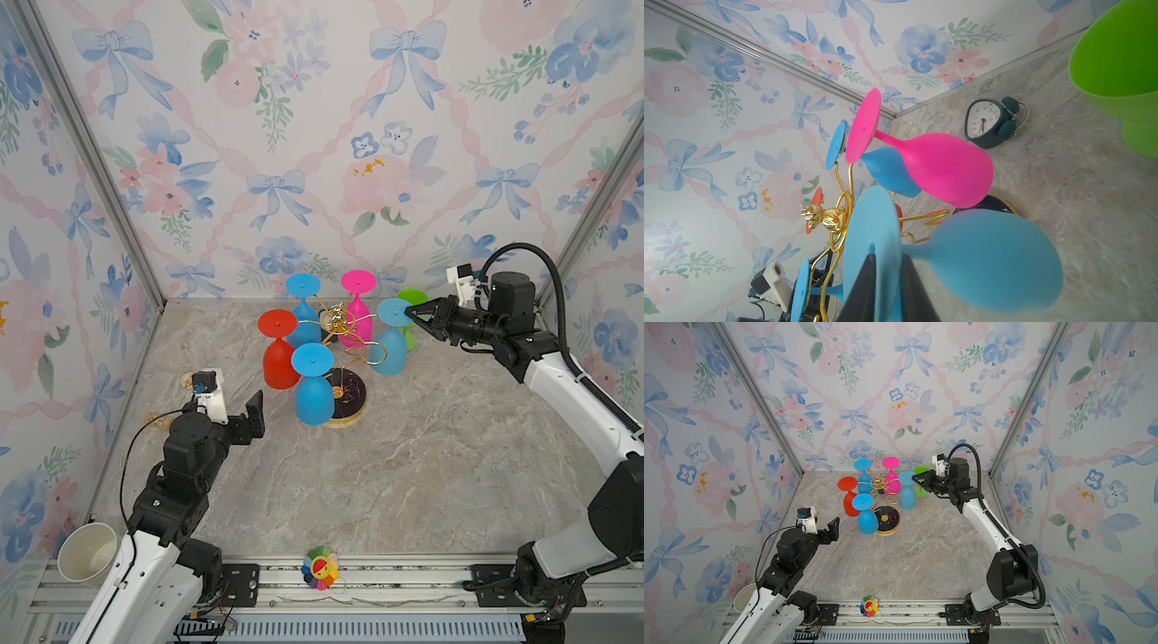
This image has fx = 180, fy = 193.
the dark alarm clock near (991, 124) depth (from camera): 13.6 in
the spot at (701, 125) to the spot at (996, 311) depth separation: 16.5 in
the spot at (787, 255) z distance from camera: 26.6 in
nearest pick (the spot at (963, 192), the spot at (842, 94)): The spot at (963, 192)
